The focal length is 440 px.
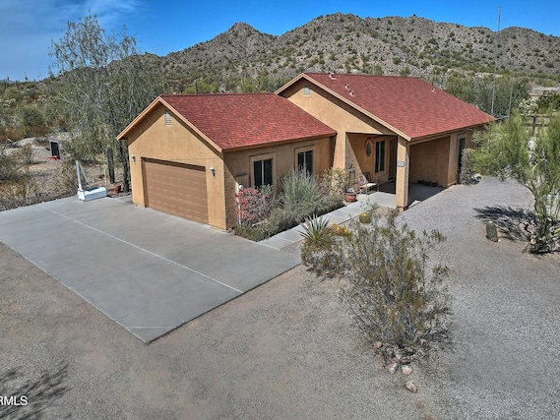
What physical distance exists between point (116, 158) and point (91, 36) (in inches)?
230

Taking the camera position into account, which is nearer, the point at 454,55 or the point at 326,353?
the point at 326,353

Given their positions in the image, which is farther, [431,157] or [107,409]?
[431,157]

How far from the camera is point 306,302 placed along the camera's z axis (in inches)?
373

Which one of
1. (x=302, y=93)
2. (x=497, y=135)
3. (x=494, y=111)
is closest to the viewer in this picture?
(x=497, y=135)

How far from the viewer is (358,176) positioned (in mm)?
18473

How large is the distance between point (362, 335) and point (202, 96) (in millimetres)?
11378

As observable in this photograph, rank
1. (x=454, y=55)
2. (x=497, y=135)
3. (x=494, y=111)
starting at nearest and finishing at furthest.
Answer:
(x=497, y=135) < (x=494, y=111) < (x=454, y=55)

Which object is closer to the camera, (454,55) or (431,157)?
(431,157)

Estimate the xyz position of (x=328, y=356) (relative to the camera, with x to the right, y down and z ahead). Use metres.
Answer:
(0.82, 2.50, 7.51)

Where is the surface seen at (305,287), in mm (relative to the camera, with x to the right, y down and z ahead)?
(590, 1799, 10185)

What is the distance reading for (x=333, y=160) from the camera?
18202mm

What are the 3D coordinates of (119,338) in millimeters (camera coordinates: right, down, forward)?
(-3028, 2433, 8240)

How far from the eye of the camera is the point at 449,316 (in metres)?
8.75

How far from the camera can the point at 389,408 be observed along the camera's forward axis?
6293 mm

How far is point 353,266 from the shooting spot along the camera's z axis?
775cm

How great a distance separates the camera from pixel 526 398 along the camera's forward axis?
6409 mm

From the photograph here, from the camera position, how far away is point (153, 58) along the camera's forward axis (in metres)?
22.5

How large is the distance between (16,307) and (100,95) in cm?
1360

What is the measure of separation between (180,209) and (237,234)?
3414mm

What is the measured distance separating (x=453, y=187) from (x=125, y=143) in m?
15.3

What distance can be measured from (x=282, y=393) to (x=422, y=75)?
154ft

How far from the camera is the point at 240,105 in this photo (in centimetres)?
1685
